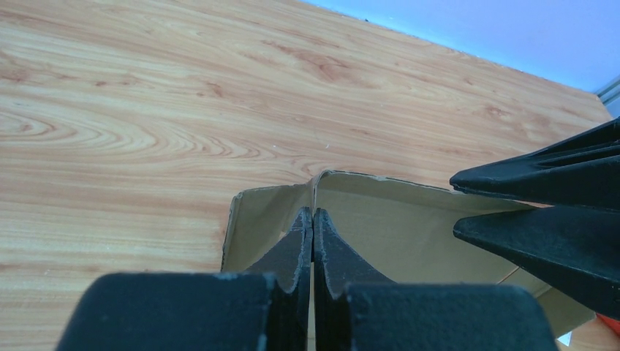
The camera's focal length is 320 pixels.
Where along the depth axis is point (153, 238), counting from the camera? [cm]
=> Its depth is about 26.2 centimeters.
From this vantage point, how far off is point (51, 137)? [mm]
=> The camera is 276 millimeters from point (51, 137).
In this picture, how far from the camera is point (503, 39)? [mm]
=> Roughly 625 millimeters from the viewpoint.
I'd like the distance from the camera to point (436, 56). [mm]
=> I'd say 572 millimeters.
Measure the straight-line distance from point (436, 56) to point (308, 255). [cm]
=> approx 58.0 centimeters
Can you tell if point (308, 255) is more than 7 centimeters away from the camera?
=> yes
